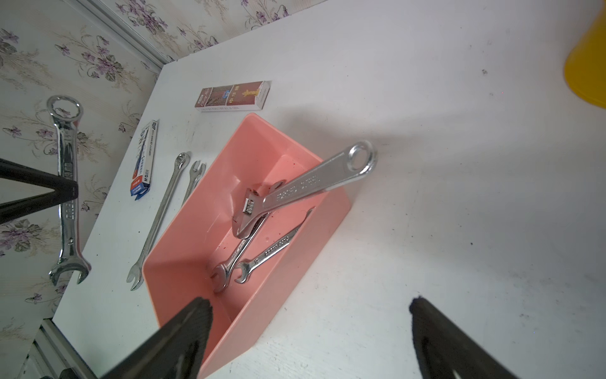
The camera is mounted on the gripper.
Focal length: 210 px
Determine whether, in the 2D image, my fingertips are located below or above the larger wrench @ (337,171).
below
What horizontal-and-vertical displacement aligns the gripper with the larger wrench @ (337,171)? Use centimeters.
right 2.6 cm, up 2.5 cm
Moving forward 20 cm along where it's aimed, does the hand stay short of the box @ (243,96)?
yes
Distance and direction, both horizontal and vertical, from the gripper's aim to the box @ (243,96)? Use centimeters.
left 11.9 cm, up 5.3 cm
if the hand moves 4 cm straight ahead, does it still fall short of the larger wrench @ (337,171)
yes
